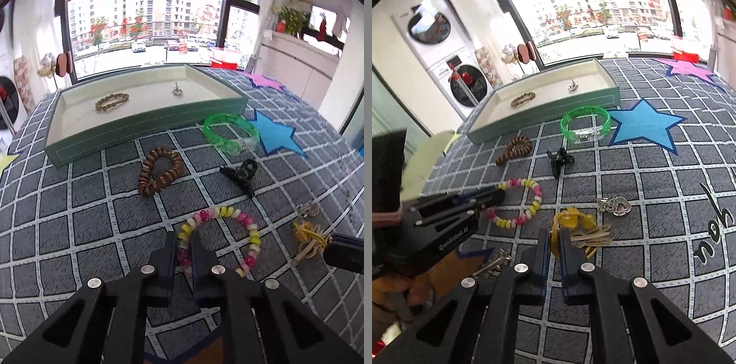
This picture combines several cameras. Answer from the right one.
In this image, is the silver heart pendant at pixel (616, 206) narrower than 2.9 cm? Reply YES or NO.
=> YES.
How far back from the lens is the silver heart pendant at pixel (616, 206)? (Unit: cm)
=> Its depth is about 15.7 cm.
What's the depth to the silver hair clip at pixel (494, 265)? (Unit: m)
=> 0.163 m or so.
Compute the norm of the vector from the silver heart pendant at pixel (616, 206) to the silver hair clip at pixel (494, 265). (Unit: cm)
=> 13.8 cm
